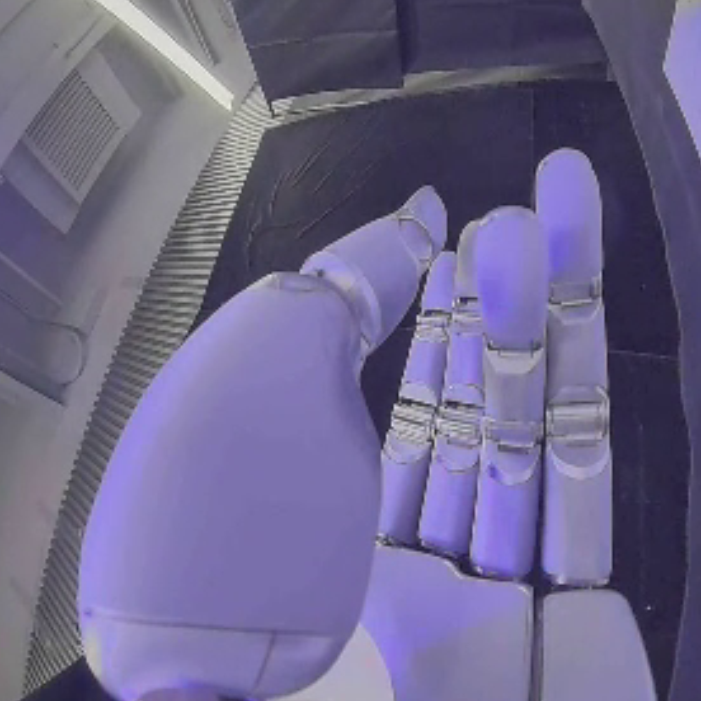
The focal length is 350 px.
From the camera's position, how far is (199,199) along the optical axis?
1.359 meters

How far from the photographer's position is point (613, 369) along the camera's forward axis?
601mm

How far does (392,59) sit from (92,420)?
1505 millimetres

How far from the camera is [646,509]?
486 mm

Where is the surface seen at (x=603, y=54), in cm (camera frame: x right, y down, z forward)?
(81.2, -76.0, 76.8)

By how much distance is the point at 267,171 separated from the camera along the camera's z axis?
1.235 meters

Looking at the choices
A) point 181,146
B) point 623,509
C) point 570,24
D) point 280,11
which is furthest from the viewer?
point 181,146

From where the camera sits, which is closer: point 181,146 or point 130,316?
point 130,316

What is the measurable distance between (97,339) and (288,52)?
119.7cm

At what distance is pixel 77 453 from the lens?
99.6cm

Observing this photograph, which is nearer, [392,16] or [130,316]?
[392,16]

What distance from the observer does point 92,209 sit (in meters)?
1.508

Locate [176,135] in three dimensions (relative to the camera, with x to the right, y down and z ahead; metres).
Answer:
(-1.015, -1.002, 1.708)

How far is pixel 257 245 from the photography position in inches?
42.45

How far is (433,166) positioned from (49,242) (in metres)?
1.783

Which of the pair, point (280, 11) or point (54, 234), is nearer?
point (280, 11)

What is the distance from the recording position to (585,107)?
0.815 metres

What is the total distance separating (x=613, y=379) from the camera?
59.4cm

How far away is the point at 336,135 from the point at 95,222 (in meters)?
1.386

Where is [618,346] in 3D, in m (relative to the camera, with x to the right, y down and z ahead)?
(0.572, -0.006, 0.604)

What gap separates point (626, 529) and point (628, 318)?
0.361 meters

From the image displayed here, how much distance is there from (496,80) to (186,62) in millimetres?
1369

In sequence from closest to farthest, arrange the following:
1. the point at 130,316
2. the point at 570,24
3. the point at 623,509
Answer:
the point at 623,509, the point at 570,24, the point at 130,316
